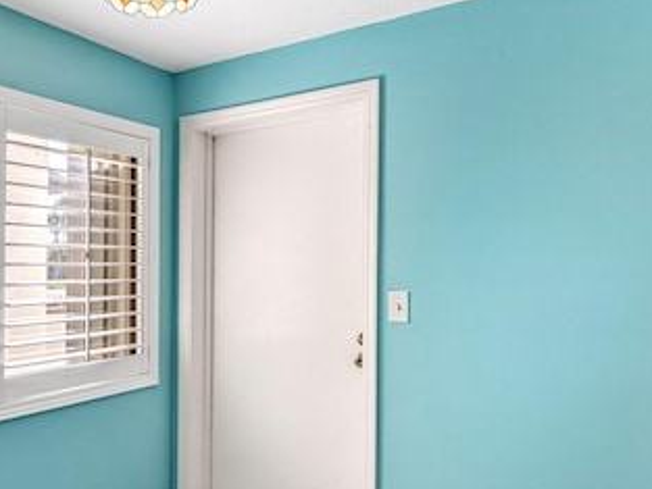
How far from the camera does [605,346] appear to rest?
2.28 metres

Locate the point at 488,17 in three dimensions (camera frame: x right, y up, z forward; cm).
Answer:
(56, 83, 251)

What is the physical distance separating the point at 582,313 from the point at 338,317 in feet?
3.20

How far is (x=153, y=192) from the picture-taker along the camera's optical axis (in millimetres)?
2941

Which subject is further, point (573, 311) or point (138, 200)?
point (138, 200)

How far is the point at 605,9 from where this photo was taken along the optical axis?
2.35 metres

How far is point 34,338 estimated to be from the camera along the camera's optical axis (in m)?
2.29

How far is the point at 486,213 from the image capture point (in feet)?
8.14

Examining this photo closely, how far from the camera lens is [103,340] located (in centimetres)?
268

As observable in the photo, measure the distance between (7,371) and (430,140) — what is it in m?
1.87

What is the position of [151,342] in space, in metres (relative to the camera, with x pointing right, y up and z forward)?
(-0.86, -0.48, 2.92)

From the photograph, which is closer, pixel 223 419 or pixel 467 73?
pixel 467 73

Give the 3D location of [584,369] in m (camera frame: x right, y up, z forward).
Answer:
(0.84, -0.43, 2.30)

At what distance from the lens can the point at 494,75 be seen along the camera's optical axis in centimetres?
249

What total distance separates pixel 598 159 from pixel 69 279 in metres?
2.01

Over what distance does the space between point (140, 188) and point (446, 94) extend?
1402 mm

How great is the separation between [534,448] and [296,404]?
1.05m

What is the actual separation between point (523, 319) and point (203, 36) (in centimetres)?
172

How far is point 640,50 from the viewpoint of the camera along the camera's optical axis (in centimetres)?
230

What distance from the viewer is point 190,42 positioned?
275 centimetres

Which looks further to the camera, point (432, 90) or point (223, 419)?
point (223, 419)
